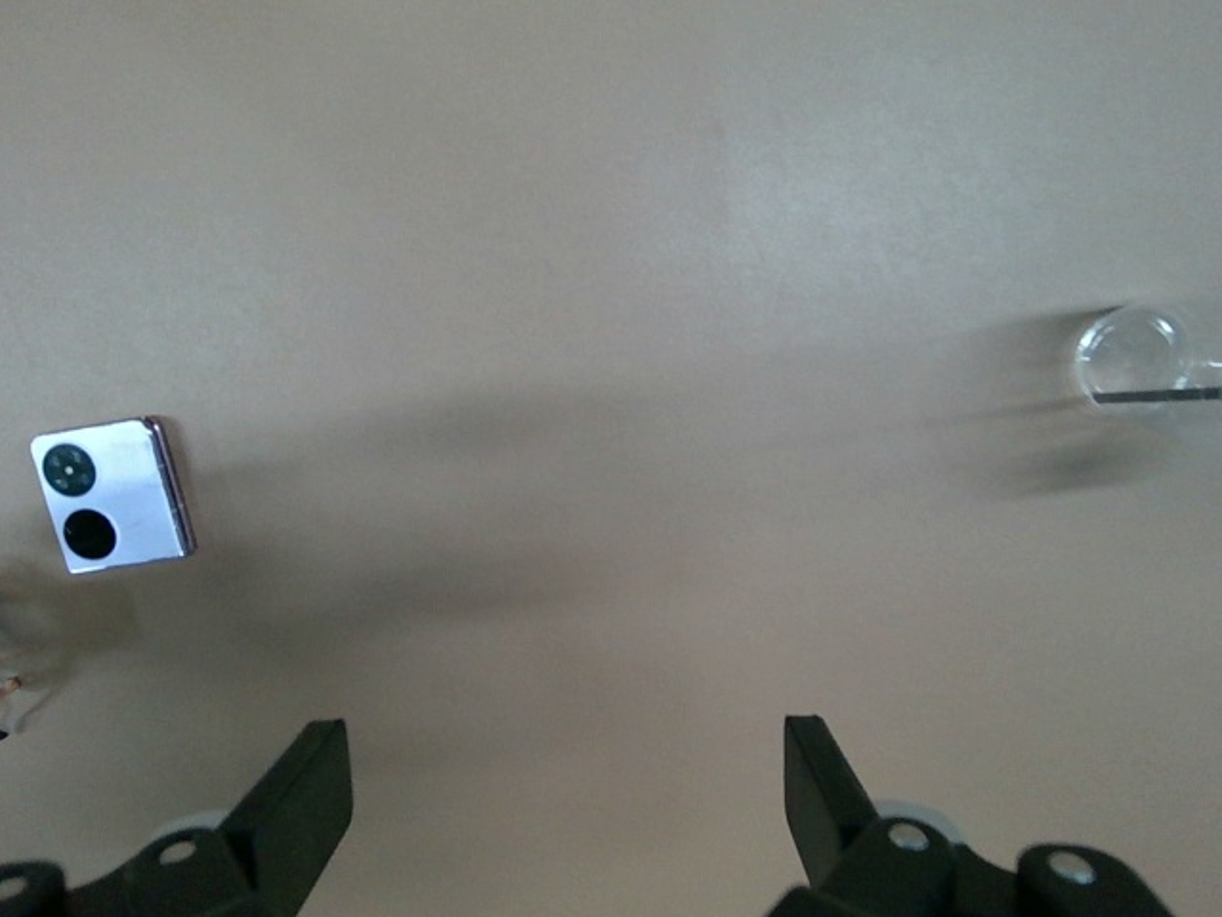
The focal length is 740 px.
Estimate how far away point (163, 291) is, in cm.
42.4
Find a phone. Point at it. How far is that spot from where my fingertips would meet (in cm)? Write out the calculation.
Where the fingertips would meet: pixel (566, 730), depth: about 16.4 cm
Phone: pixel (111, 495), depth: about 43.3 cm
Ahead = object depth - fingertip depth = 43.3 - 16.4 = 26.9 cm
Right of the fingertips: about -28.7 cm
Down from the fingertips: about -3.9 cm
Total distance = sqrt(ahead^2 + right^2 + down^2) = sqrt(26.9^2 + (-28.7)^2 + (-3.9)^2) = 39.5 cm
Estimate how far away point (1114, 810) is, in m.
0.466
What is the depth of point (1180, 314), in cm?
40.3
